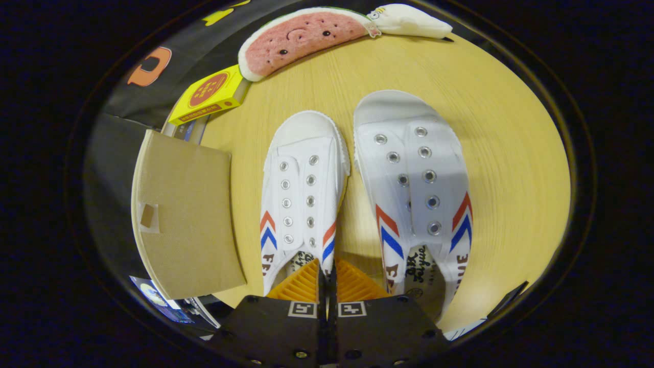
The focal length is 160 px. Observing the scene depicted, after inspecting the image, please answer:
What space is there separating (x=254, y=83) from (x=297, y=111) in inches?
8.60

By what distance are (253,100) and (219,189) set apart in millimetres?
214

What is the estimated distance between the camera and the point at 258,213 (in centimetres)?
20.6

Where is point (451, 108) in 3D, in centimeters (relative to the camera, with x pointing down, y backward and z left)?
(-10.5, -12.7, -13.8)

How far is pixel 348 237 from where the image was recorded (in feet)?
0.51

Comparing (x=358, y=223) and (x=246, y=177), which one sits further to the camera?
(x=246, y=177)

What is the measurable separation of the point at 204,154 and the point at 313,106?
19.1 centimetres

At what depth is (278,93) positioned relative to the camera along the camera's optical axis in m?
0.24

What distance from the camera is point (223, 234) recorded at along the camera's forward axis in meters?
0.21

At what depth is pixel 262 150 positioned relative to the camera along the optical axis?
22.2 cm

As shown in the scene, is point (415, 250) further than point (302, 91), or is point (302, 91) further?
point (302, 91)

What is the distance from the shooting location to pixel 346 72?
191 mm

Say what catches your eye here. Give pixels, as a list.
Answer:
- watermelon plush [301,38]
- yellow packet [209,94]
- storage box [189,220]
- desk [500,153]

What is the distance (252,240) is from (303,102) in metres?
0.24

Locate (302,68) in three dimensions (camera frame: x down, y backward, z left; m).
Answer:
(-0.267, -0.231, 0.056)

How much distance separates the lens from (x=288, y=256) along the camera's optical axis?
0.449 feet

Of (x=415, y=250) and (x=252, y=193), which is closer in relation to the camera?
(x=415, y=250)

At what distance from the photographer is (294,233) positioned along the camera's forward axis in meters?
0.14
